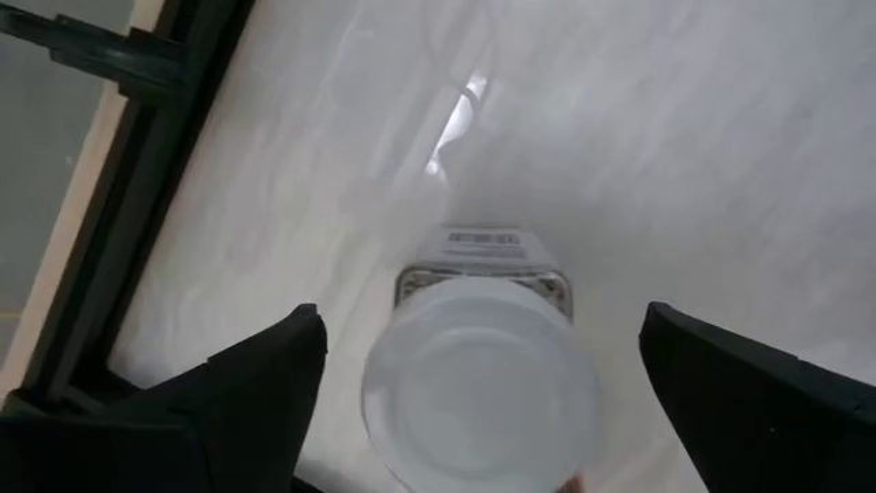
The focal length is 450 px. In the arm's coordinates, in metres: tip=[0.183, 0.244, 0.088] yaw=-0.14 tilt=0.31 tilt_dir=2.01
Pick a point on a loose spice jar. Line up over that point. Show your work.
Loose spice jar: at (478, 388)
Spot straight below the gripper: (483, 329)
Gap right in the image ≈ 0.002 m
Gap up in the image ≈ -0.004 m
Image right, in the arm's axes = (cos(yaw), sin(yaw)) = (cos(-0.14), sin(-0.14)) = (0.990, -0.140)
Image up, in the arm's axes = (-sin(yaw), cos(yaw)) = (0.140, 0.990)
Move = gap right × image right + gap up × image up = 0.002 × (0.990, -0.140) + (-0.004) × (0.140, 0.990) = (0.001, -0.004) m
New position = tip + move = (0.183, 0.244) + (0.001, -0.004) = (0.184, 0.240) m
Length of the move = √(0.001² + (-0.004)²) = 0.004 m
Lined up before moving (within 0.02 m)? 0.004 < 0.02, so yes
